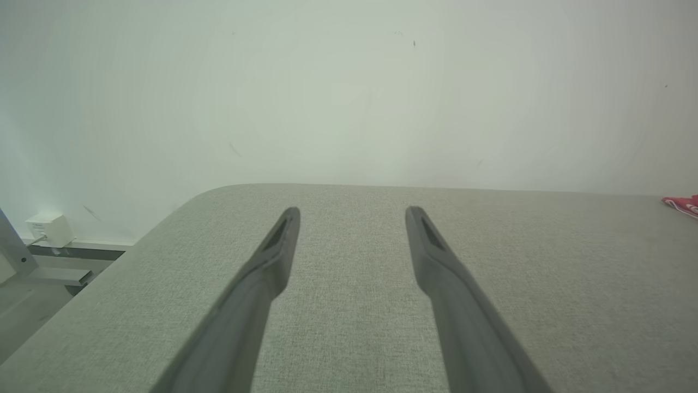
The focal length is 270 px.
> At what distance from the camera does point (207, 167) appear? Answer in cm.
Around 65.9 cm.
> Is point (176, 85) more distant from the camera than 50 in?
No.
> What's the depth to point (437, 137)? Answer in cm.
Around 60.7 cm.
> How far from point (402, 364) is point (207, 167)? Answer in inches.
Around 25.4 in.
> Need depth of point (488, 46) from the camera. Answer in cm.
Around 52.1 cm.
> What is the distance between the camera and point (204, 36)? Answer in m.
Around 0.532 m.
